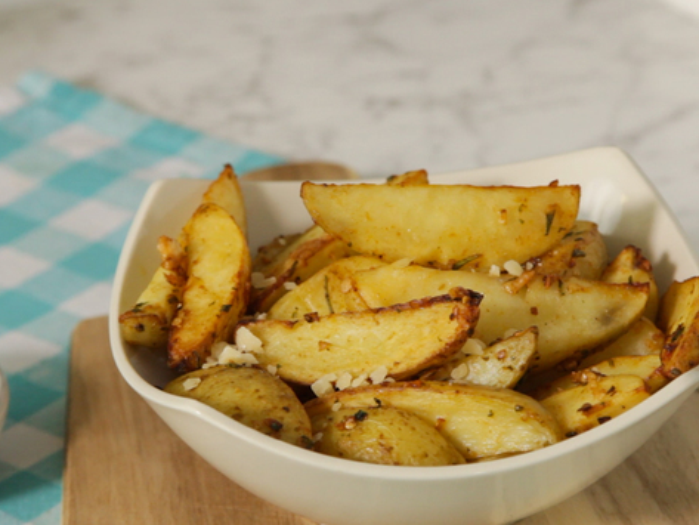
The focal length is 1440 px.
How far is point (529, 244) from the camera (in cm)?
45.1
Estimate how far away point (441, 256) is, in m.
0.452
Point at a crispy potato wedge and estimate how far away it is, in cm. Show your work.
Pixel: (531, 306)
Endpoints: (356, 280), (631, 324)
Size in the image = √((631 - 356)² + (324 - 280)²) = 278 px
Real size ≈ 8.4 cm
Depth = focal length × real size / size in the image = 1440 × 8.4 / 278 = 43.5 cm
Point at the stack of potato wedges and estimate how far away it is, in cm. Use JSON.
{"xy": [420, 321], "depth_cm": 41.1}
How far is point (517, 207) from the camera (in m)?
0.449
